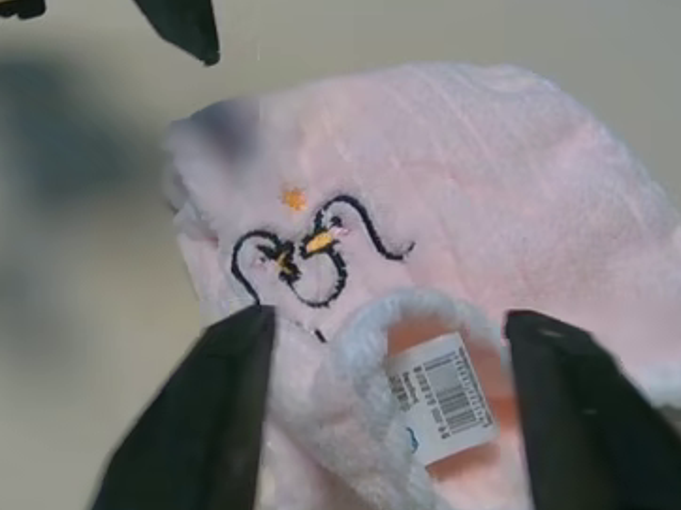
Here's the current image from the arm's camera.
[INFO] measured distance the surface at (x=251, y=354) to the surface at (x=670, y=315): 15.4 cm
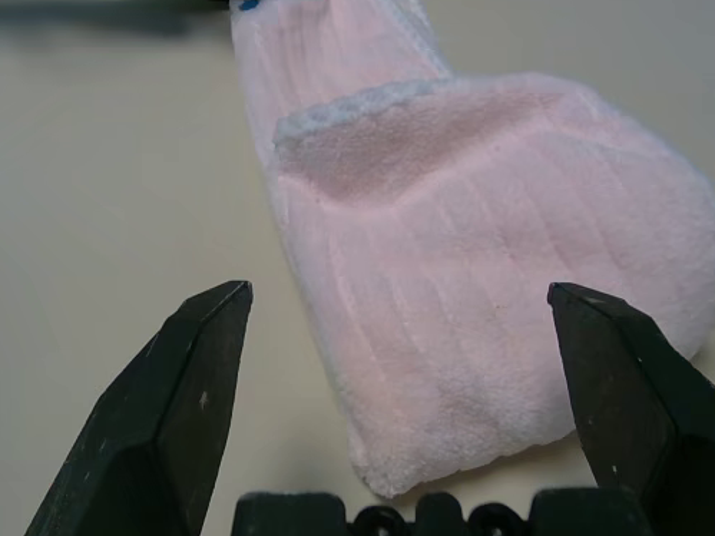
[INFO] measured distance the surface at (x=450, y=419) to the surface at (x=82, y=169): 17.9 cm
